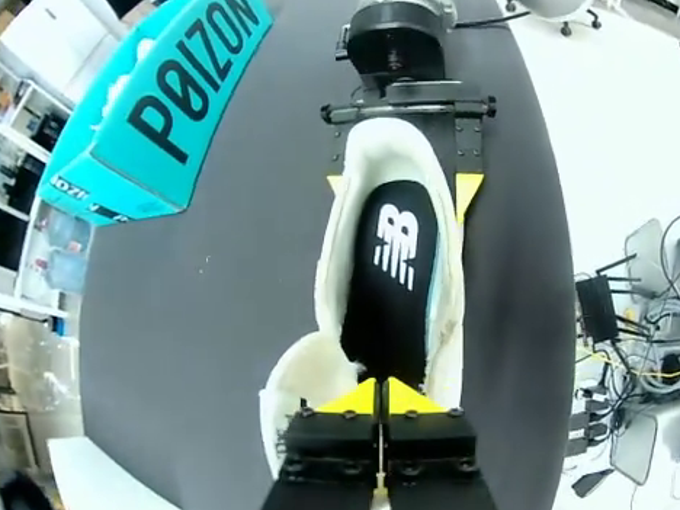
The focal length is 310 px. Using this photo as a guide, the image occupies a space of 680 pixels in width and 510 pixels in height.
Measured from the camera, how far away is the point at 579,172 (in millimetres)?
879

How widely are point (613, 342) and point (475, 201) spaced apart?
83.6 centimetres

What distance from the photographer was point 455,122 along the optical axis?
214 mm

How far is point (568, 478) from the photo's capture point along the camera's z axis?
604 millimetres

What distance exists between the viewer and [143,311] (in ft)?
1.096

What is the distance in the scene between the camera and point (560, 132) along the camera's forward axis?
951 mm

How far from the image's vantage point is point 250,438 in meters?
0.245

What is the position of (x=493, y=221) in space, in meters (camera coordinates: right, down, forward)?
(0.126, -0.029, 0.231)

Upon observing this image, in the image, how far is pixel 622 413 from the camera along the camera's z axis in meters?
0.516

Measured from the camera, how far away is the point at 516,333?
20.0cm

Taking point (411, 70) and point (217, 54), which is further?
point (217, 54)

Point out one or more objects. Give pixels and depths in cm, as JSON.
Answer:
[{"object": "black insole", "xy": [394, 270], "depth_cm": 19.8}]

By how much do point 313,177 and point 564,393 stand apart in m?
0.299

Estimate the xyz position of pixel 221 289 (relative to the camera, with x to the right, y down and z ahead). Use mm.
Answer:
(-122, 34, 297)

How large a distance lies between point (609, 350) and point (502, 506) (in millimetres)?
803

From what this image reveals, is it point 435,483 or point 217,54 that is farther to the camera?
point 217,54

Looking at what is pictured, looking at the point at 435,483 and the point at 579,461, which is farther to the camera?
the point at 579,461

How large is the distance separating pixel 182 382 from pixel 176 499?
0.558 feet
